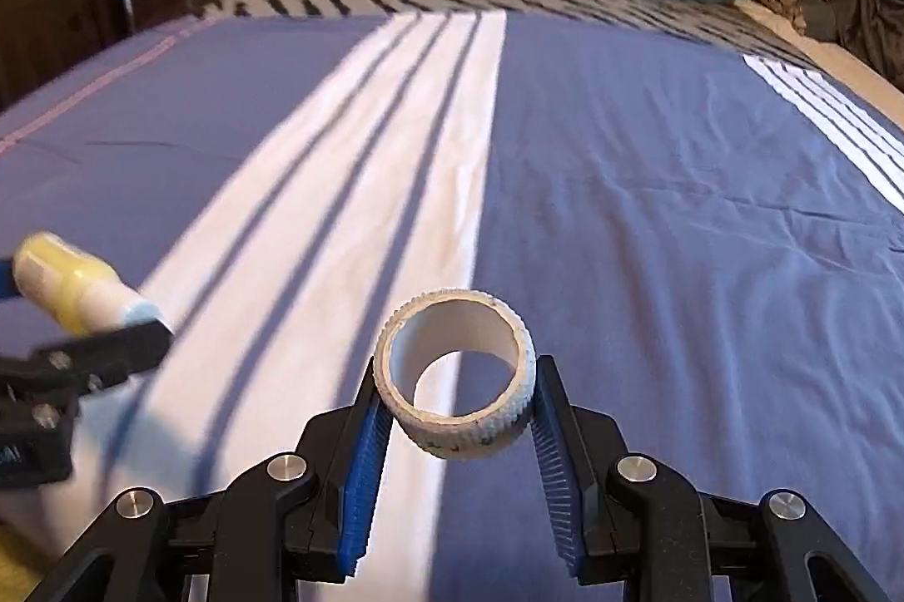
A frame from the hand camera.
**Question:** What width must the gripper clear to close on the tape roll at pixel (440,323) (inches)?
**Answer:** 1.3 inches

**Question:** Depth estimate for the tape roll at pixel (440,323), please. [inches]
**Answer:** 4.5 inches

